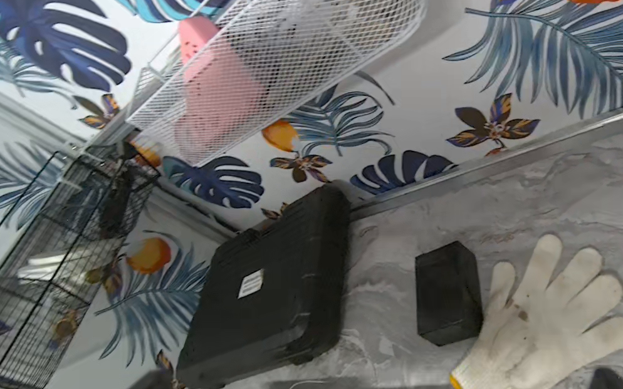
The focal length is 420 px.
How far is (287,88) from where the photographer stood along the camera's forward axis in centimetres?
44.9

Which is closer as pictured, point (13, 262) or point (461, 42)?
point (461, 42)

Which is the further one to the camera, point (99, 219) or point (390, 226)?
point (99, 219)

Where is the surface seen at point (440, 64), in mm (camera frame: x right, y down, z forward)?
(175, -164, 532)

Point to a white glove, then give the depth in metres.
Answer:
[541, 314], 0.443 metres

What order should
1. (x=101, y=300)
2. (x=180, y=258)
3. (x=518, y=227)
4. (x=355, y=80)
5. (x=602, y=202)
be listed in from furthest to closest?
(x=180, y=258)
(x=101, y=300)
(x=355, y=80)
(x=518, y=227)
(x=602, y=202)

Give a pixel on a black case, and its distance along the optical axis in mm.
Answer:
[274, 289], 749 mm

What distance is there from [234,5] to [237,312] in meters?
0.504

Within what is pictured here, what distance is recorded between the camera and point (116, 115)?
777 millimetres

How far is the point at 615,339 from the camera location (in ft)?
1.233

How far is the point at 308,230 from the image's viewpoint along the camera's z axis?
76.1 cm

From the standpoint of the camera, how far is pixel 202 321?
0.887 meters

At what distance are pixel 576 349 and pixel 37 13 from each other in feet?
2.603

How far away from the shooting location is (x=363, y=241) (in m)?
0.763

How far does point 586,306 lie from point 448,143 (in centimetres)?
31.3

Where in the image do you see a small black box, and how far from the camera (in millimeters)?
(447, 292), 509 millimeters

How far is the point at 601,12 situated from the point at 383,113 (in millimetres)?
318

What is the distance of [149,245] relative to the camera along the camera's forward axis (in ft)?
3.204

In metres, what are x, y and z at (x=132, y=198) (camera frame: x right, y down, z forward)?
(-0.319, 0.002, 0.851)

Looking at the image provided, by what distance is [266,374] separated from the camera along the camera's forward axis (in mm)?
785
